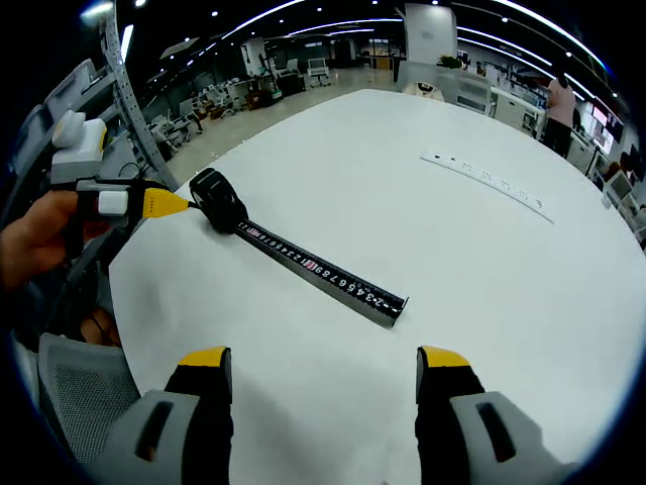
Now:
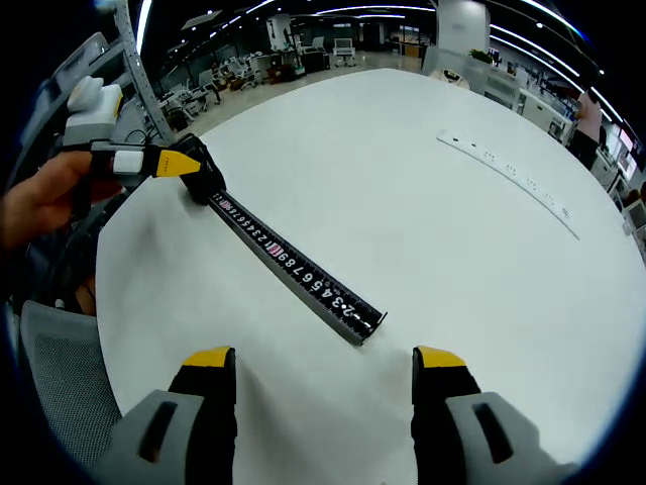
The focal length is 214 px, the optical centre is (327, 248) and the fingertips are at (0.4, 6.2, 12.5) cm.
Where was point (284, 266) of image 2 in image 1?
[321, 276]
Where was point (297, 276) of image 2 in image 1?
[334, 283]
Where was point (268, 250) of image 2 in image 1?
[305, 265]
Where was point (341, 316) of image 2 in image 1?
[375, 307]
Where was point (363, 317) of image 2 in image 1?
[390, 305]
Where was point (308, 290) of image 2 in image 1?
[346, 292]
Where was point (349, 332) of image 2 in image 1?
[382, 318]
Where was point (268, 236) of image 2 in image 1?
[302, 255]
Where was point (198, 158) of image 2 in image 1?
[222, 191]
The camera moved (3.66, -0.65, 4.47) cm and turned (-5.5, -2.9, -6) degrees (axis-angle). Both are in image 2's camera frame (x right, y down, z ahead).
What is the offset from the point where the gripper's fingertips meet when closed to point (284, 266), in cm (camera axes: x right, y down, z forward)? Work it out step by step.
Match in image 1: (321, 276)
Lens distortion: small
Without the rotation = (321, 276) rotated by (5.5, 2.9, 6) degrees = (330, 255)
Shift in x = 330 - 284 = 46 px
Pixels from centre = 330 - 327 = 3 px
Depth = (focal length * move right - pixels from centre * move ahead) / shift = (214 * 3.66 - 3 * 4.47) / 46 = (783.24 - 13.41) / 46 = 769.83 / 46 = 16.7 cm
Right of the camera = (x - centre x) * depth / focal length = (284 - 327) * 16.7 / 214 = -3.4 cm
Down from the camera = (y - centre y) * depth / focal length = (266 - 248) * 16.7 / 214 = 1.4 cm
Offset = (right, down, depth) - fingertips = (-3.4, 1.4, 16.7) - (0.4, 6.2, 12.5) = (-3.8, -4.8, 4.2) cm
If I closed now, would that point be between the fingertips? no
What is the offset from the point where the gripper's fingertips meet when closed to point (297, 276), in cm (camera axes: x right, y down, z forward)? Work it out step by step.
Match in image 1: (334, 283)
Lens distortion: small
Without the rotation = (334, 283) rotated by (5.5, 2.9, 6) degrees = (342, 263)
Shift in x = 342 - 297 = 45 px
Pixels from centre = 342 - 327 = 15 px
Depth = (focal length * move right - pixels from centre * move ahead) / shift = (214 * 3.66 - 15 * 4.47) / 45 = (783.24 - 67.05) / 45 = 716.19 / 45 = 15.9 cm
Right of the camera = (x - centre x) * depth / focal length = (297 - 327) * 15.9 / 214 = -2.2 cm
Down from the camera = (y - centre y) * depth / focal length = (276 - 248) * 15.9 / 214 = 2.1 cm
Offset = (right, down, depth) - fingertips = (-2.2, 2.1, 15.9) - (0.4, 6.2, 12.5) = (-2.6, -4.1, 3.4) cm
If I closed now, would that point be between the fingertips? no
